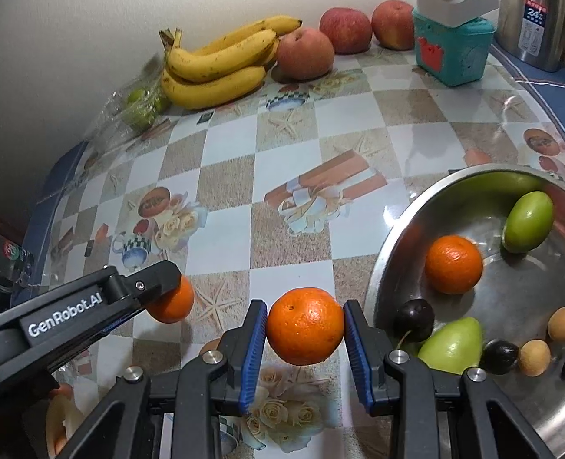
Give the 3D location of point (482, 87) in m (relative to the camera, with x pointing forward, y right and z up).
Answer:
(0.221, 0.237, 0.177)

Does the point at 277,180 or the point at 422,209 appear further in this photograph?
the point at 277,180

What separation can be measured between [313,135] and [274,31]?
0.187m

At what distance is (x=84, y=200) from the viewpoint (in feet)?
1.200

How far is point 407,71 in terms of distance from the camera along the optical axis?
0.263 meters

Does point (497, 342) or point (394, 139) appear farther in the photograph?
point (394, 139)

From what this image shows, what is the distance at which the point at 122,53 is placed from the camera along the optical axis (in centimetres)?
36.9

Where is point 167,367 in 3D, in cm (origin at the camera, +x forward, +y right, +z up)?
(20.0, -10.5, -12.2)

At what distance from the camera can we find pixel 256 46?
282 mm

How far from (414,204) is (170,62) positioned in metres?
0.375

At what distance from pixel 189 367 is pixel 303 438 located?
132 millimetres

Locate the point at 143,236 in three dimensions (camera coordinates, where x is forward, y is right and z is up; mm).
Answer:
(274, -159, -7)

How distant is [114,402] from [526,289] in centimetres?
24.6

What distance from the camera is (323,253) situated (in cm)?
20.1

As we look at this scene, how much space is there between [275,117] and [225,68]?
0.106 m

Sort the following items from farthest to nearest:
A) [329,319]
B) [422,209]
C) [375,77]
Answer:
[375,77] → [422,209] → [329,319]

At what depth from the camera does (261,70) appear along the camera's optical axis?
0.304m

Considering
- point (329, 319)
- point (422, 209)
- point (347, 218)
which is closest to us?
point (329, 319)

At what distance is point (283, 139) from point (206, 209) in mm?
106

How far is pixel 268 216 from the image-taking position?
230 millimetres

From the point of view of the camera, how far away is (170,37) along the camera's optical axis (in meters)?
0.302

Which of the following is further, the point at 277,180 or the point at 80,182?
the point at 80,182

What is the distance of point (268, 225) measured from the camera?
0.227m
